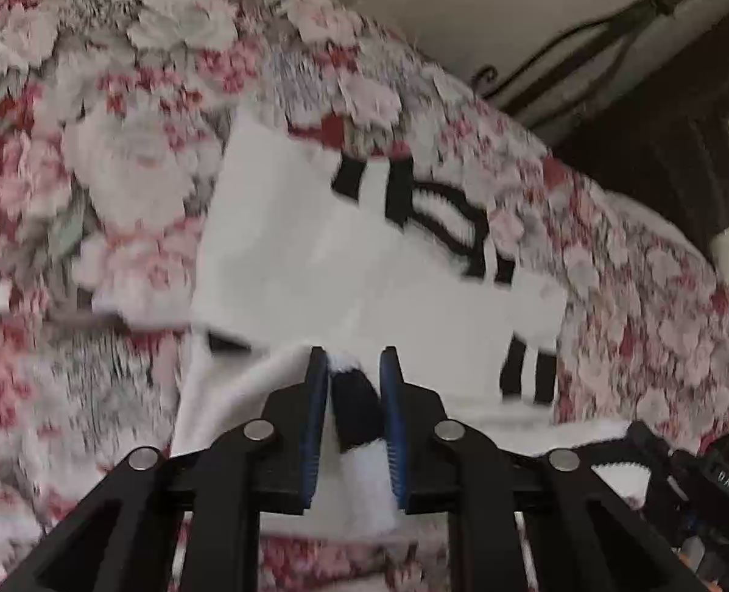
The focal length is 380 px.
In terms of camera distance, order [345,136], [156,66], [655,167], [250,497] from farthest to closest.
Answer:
1. [655,167]
2. [345,136]
3. [156,66]
4. [250,497]

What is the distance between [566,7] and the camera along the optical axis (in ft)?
1.717

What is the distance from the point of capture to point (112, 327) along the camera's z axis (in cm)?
17.7

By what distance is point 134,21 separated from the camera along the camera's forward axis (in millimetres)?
199

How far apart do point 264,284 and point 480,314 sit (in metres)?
0.200

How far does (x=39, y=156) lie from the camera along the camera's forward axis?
0.510ft

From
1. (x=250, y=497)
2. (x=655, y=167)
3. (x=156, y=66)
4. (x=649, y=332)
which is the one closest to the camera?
(x=250, y=497)

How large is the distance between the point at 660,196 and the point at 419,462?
3.314ft

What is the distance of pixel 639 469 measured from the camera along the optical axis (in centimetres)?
19.8

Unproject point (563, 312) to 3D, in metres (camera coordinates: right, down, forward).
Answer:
(0.229, 0.022, 0.387)

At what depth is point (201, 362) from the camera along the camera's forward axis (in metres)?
0.204

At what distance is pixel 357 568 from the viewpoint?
198 millimetres

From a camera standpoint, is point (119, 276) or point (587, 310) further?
point (587, 310)

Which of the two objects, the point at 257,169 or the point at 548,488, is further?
the point at 257,169

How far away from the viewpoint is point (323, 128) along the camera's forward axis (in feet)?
0.966

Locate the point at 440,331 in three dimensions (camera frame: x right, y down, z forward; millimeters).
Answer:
(63, 30, 307)

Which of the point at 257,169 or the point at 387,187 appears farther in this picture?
the point at 387,187

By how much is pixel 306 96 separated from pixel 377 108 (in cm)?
7.1

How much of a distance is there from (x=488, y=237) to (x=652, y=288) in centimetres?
46.9

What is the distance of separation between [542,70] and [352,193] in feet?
1.967

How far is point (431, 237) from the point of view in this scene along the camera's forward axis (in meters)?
0.322

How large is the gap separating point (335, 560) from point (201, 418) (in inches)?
4.86

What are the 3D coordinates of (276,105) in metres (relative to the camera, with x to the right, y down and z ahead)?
(-0.072, -0.155, 0.271)
